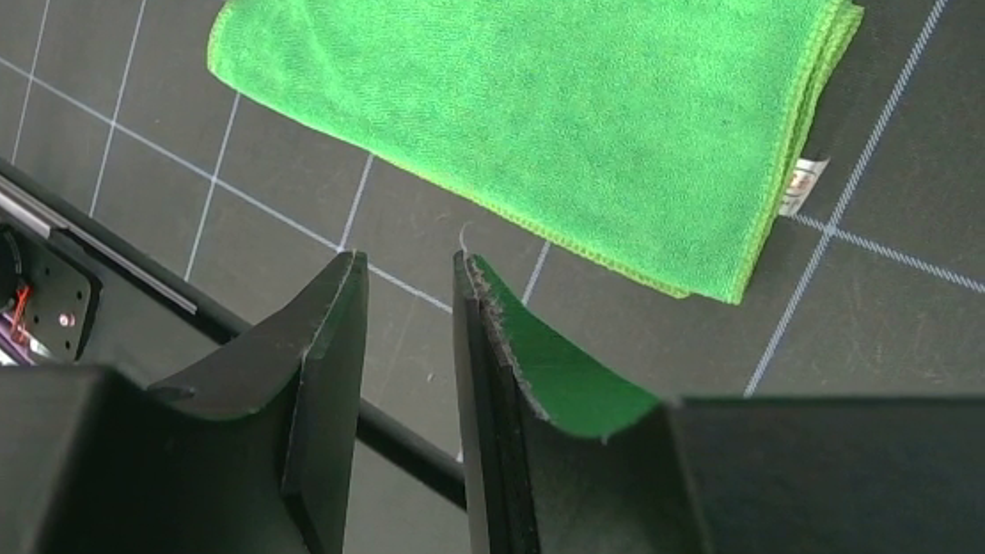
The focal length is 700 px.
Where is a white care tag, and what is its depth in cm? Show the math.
Pixel: (804, 174)
Edge pixels: (781, 215), (813, 160)
Apparent span = √((813 - 781)² + (215 - 160)²) = 64 px
True span ≈ 2.5 cm
Depth = focal length × true span / apparent span = 700 × 2.5 / 64 = 27.3 cm
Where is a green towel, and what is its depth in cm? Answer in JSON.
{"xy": [607, 77], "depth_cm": 30.0}
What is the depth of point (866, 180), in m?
0.268
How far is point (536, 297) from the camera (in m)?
0.336
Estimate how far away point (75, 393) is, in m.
0.033
